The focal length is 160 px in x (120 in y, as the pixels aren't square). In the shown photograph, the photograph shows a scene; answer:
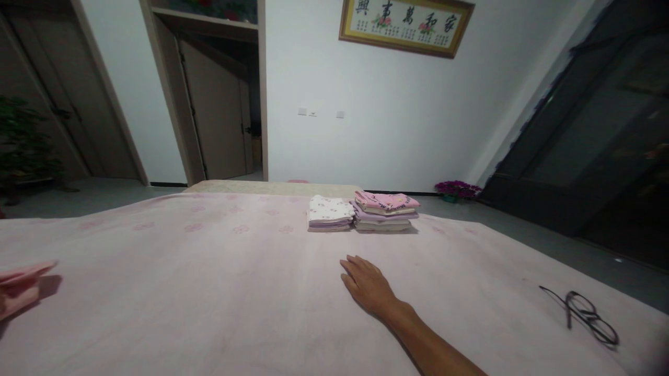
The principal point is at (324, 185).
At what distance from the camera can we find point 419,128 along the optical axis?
1804 millimetres

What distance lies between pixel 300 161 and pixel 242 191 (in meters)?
1.194

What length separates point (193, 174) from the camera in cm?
198.8

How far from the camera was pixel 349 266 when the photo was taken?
1.325 feet

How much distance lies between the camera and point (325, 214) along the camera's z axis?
1.880 ft

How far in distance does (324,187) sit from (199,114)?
6.028 feet

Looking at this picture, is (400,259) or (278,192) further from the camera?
(278,192)

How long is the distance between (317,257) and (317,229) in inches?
4.87

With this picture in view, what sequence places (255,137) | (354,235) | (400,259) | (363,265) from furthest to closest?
1. (255,137)
2. (354,235)
3. (400,259)
4. (363,265)

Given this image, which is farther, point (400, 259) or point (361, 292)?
point (400, 259)

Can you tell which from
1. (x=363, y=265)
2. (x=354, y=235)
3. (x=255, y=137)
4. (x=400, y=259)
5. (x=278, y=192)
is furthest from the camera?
(x=255, y=137)

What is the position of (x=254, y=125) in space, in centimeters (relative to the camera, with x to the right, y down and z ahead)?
(-106.9, -121.9, 250.7)

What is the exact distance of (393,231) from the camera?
616 millimetres

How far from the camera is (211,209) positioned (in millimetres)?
665

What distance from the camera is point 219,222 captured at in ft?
1.917

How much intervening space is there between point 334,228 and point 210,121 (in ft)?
7.236

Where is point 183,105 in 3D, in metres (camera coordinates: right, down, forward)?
(-1.362, -1.031, 1.580)

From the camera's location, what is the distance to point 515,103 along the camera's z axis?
1.547m

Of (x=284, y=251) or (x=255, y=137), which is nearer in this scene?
(x=284, y=251)

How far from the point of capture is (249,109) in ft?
7.571

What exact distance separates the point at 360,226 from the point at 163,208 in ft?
2.549

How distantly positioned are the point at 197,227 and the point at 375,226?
2.007ft

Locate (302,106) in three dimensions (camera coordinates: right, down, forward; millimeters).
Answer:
(-208, -1030, 1596)
